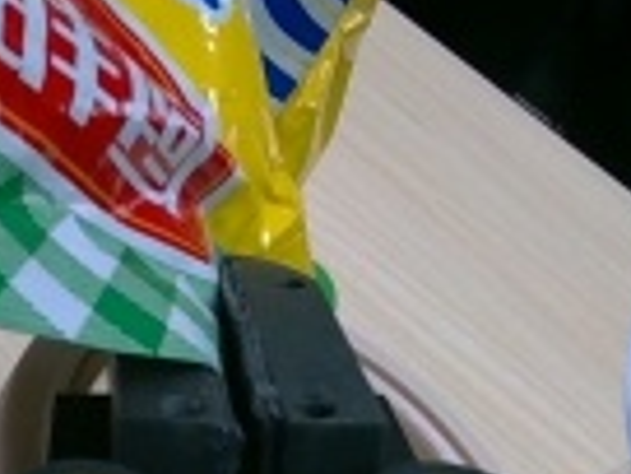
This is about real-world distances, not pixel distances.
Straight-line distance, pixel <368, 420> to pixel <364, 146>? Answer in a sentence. As the crow flies, pixel <368, 420> to pixel <364, 146> is 37.0 cm.
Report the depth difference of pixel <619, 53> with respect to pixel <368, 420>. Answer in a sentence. Relative to pixel <368, 420>, pixel <619, 53> is further back by 178.1 cm.
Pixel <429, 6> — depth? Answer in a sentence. Pixel <429, 6> appears at a camera distance of 202.0 cm.
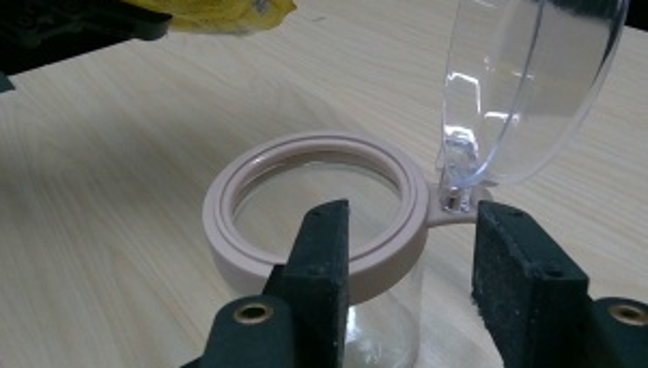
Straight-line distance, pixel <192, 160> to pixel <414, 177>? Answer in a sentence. As the crow flies, pixel <192, 160> to pixel <414, 177> is 23.0 cm.
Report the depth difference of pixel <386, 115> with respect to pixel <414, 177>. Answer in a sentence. Relative to pixel <414, 177>, pixel <386, 115> is further back by 21.4 cm.
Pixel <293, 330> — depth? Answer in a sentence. Pixel <293, 330> appears at a camera distance of 7.2 cm.
